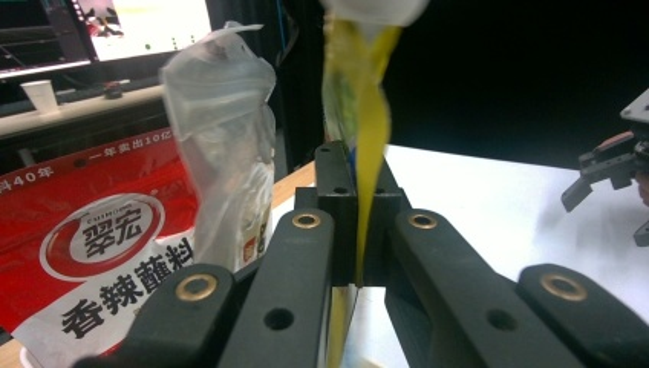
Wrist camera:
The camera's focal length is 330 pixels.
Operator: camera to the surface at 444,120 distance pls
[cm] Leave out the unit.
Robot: 85.1
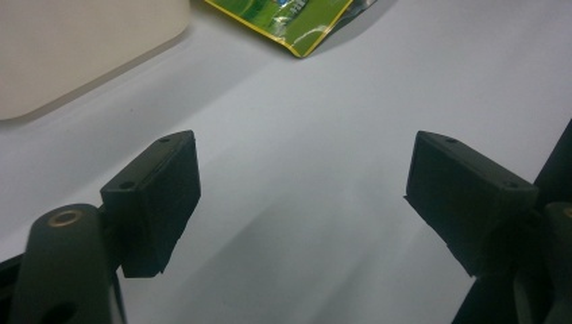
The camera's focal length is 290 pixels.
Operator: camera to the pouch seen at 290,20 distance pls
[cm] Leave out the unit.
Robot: 18.1
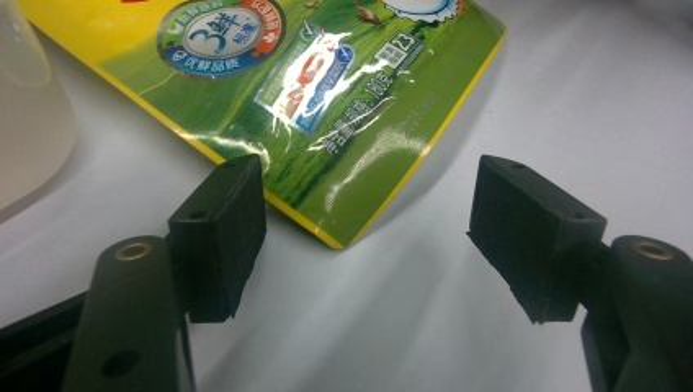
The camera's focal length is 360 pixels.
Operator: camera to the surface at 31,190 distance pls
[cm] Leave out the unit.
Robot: 8.9
